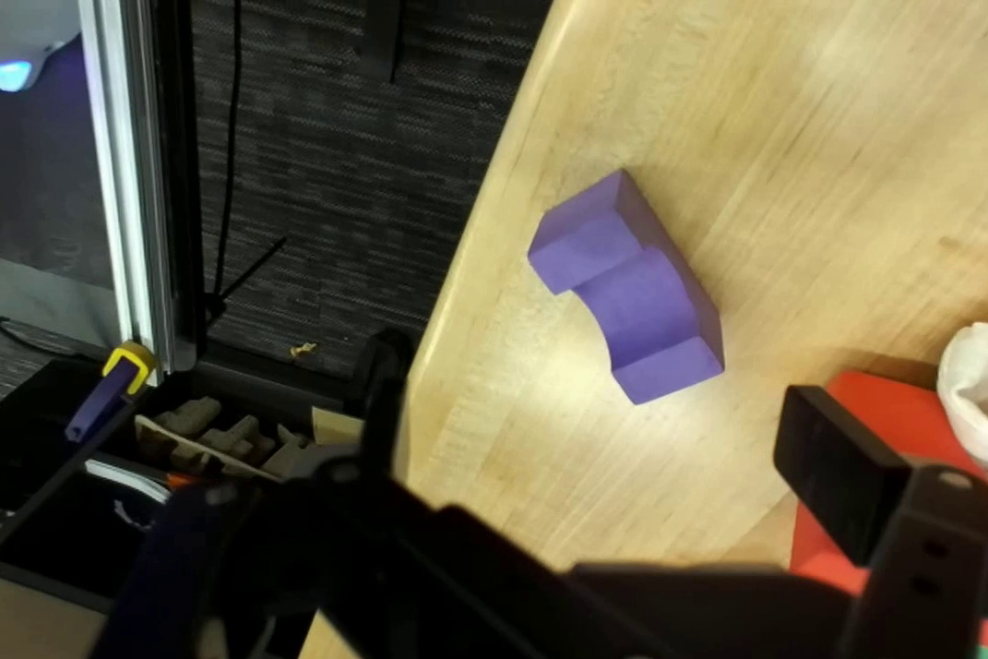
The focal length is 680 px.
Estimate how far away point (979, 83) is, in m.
0.211
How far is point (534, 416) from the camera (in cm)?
33.1
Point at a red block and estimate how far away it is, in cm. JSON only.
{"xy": [896, 416], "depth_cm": 24.9}
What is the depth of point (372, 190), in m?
1.394
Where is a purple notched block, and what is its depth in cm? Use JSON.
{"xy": [637, 286], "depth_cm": 25.6}
